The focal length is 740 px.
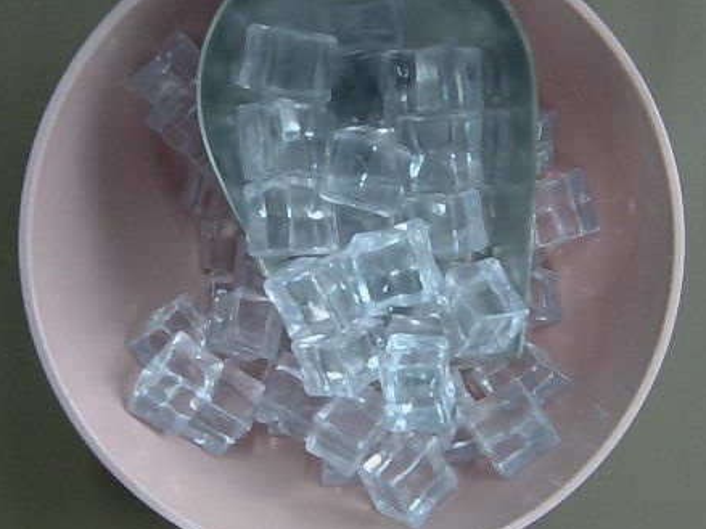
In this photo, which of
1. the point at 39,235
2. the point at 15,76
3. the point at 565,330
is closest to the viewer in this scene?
the point at 39,235

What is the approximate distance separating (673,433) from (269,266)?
21.1 cm

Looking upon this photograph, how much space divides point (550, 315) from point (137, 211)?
0.525ft

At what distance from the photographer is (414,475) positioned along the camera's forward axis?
0.246 m

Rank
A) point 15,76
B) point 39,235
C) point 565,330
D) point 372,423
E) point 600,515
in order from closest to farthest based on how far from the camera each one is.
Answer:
point 39,235 < point 372,423 < point 565,330 < point 15,76 < point 600,515

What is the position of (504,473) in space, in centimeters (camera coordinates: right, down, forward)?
(5.1, 7.1, 25.1)

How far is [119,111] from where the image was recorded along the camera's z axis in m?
0.245

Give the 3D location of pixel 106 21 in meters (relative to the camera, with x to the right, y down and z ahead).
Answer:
(-0.070, -0.070, 0.215)

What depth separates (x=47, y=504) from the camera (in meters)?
0.318

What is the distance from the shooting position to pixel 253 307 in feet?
0.867

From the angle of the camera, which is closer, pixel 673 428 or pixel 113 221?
pixel 113 221

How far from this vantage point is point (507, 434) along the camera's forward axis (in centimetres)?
25.2

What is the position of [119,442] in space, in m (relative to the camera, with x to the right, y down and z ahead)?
(-0.072, 0.055, 0.230)

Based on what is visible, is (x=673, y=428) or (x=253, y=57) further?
(x=673, y=428)

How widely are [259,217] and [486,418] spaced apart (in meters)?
0.103

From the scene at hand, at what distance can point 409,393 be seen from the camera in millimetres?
236

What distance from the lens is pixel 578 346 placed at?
27.0cm

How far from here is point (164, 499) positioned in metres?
0.225

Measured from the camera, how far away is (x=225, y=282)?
28.7 centimetres

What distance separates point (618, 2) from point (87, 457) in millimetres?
302

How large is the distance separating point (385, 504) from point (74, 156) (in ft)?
0.497

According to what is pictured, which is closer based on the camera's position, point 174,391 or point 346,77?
point 346,77

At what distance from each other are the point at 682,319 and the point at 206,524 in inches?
8.90
